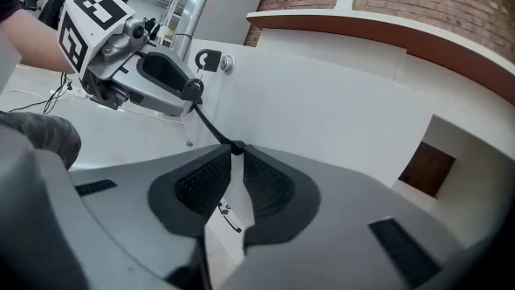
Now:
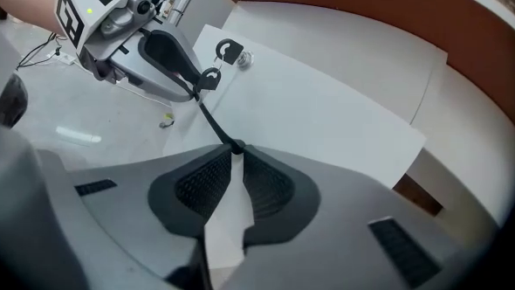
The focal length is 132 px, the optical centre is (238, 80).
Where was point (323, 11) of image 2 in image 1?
[332, 37]
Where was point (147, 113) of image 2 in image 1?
[171, 134]
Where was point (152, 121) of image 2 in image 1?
[177, 142]
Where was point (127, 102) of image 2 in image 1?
[149, 127]
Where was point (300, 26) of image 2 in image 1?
[319, 48]
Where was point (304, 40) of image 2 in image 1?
[323, 57]
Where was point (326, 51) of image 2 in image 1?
[338, 63]
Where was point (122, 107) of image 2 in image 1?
[146, 132]
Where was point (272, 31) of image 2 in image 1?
[300, 53]
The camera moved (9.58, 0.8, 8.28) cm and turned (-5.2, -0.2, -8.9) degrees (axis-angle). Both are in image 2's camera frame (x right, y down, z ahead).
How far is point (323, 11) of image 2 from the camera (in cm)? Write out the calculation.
Same point in image 1: (332, 37)
Lens distortion: too large to triangulate
Depth ~ 13.2 cm
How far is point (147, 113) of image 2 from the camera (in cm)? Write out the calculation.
Same point in image 1: (171, 134)
Lens distortion: too large to triangulate
Depth ~ 78.6 cm
